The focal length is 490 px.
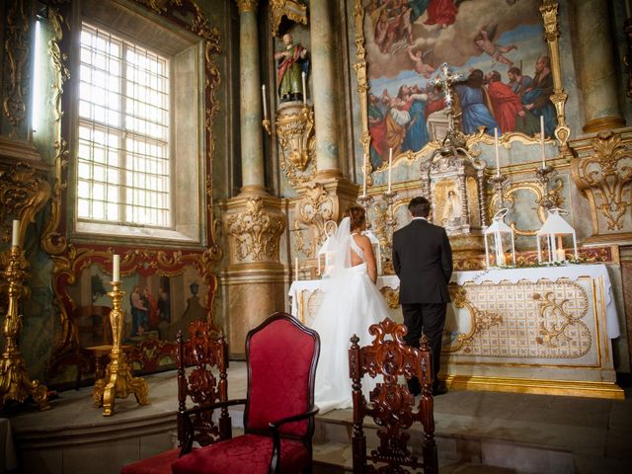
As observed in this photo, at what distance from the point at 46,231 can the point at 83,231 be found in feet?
1.68

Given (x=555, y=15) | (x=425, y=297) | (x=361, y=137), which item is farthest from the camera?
(x=361, y=137)

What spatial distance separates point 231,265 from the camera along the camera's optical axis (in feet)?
25.8

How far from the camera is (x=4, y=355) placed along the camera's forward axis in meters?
4.42

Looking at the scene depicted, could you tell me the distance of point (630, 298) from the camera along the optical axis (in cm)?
496

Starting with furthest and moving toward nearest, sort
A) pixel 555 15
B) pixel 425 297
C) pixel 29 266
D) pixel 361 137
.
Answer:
pixel 361 137, pixel 555 15, pixel 29 266, pixel 425 297

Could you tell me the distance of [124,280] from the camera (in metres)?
6.39

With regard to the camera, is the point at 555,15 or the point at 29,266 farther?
the point at 555,15

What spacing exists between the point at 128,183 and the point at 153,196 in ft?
1.53

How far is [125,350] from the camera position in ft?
20.5

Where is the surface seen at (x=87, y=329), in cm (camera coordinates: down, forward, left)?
(111, 586, 275)

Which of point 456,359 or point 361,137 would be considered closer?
point 456,359

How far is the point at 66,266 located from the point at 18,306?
1.11 meters

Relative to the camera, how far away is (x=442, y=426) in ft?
11.2

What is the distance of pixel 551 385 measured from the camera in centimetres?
423

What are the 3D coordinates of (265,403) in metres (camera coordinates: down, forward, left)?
(0.97, 2.84, 0.30)

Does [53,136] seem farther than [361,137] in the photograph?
No

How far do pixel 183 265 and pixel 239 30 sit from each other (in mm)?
4435

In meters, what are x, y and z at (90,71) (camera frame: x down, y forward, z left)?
(-2.35, 6.90, 3.20)

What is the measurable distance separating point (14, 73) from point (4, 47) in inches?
11.0

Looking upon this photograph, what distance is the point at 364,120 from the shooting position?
7.55 meters

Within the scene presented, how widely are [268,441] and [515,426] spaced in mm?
1764

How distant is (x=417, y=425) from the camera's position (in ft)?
11.2
